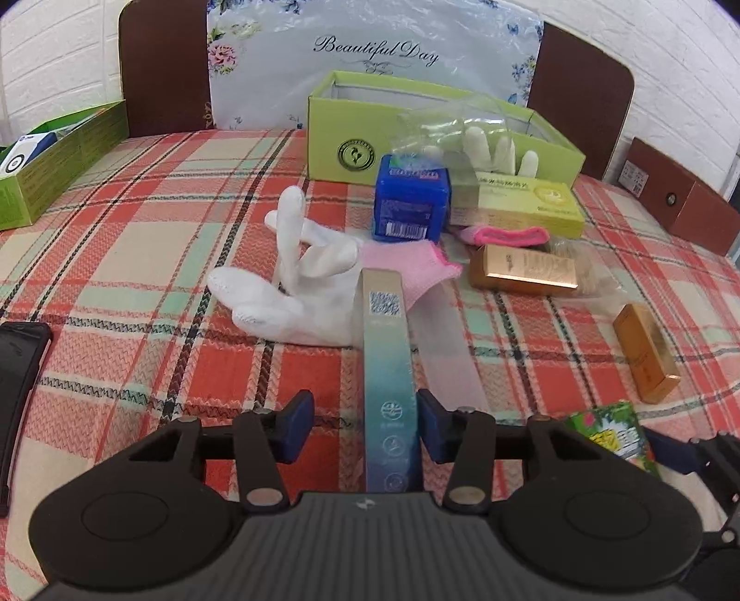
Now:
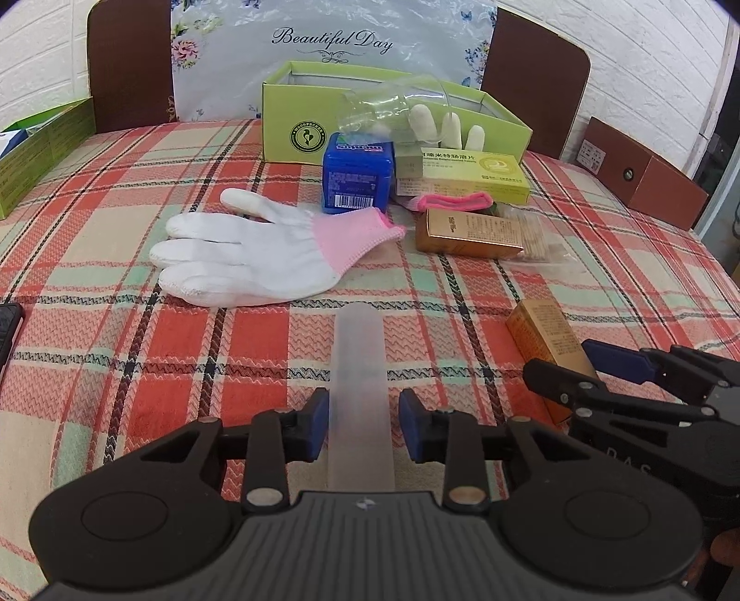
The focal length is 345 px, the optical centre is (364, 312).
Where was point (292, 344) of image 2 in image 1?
[345, 392]
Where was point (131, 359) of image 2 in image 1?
[170, 399]
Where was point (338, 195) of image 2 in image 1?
[390, 223]
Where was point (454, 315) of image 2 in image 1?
[509, 360]
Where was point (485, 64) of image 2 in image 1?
[532, 81]
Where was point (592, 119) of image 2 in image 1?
[635, 139]
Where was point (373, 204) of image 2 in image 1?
[426, 234]
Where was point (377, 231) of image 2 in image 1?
[433, 269]
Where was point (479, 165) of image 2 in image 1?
[533, 194]
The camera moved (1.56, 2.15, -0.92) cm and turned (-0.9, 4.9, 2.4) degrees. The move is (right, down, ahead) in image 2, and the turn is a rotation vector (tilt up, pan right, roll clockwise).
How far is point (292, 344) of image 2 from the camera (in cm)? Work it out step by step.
In image 1: (345, 392)
Lens distortion: small
Corrected for the turn = (345, 392) rotated by (0.9, -4.9, -2.4) degrees = (319, 388)
Parallax in y = 388 - 344 = 44 px
Pixels from centre = 388 - 312 = 76 px
Depth = (focal length * move down - pixels from centre * move ahead) / parallax = (345 * 2.15 - 76 * (-0.92)) / 44 = (741.75 - (-69.92)) / 44 = 811.67 / 44 = 18.4 cm
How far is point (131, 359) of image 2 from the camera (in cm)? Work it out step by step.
In image 1: (170, 399)
Lens distortion: too large to triangulate
Depth by eye ~ 15.7 cm
